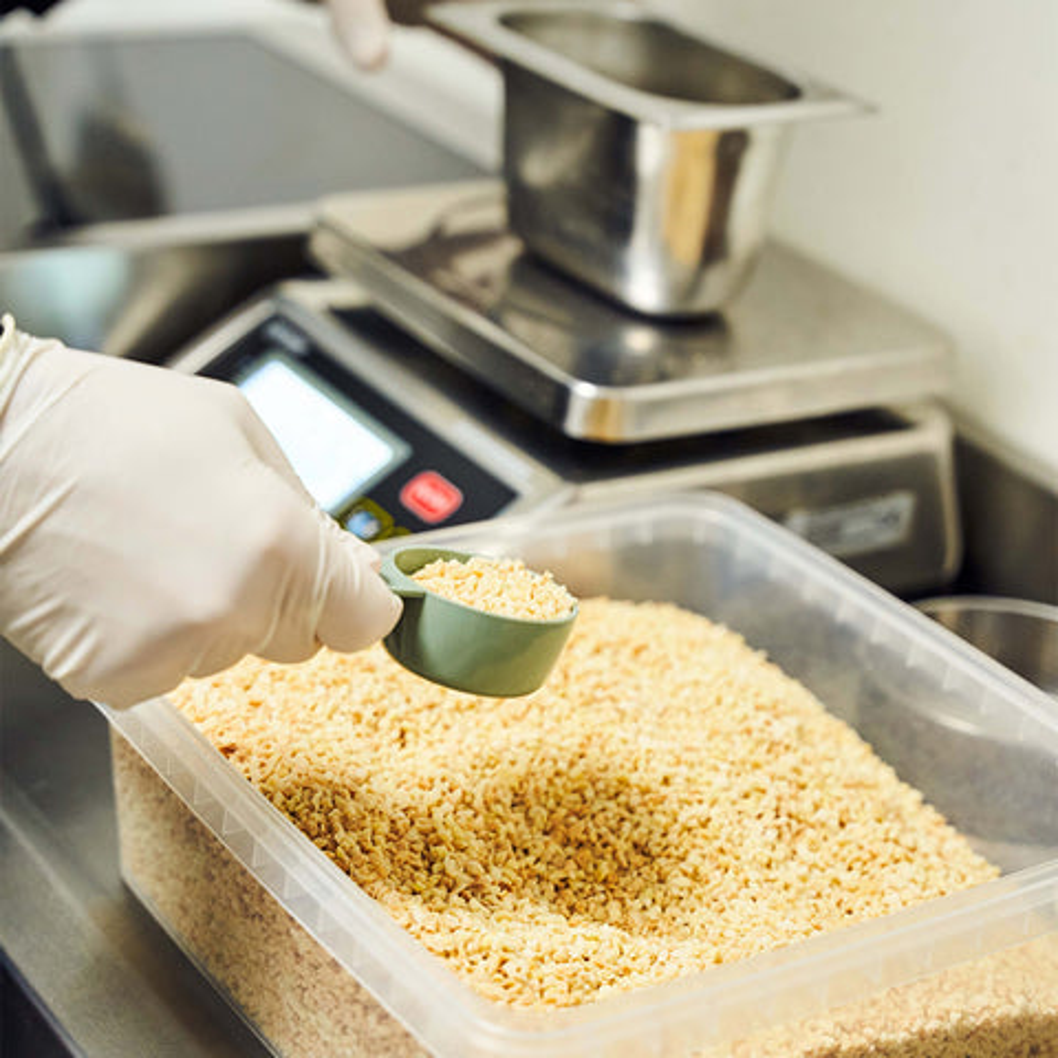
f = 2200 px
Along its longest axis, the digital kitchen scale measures 11 inches.
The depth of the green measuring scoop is 24 inches.
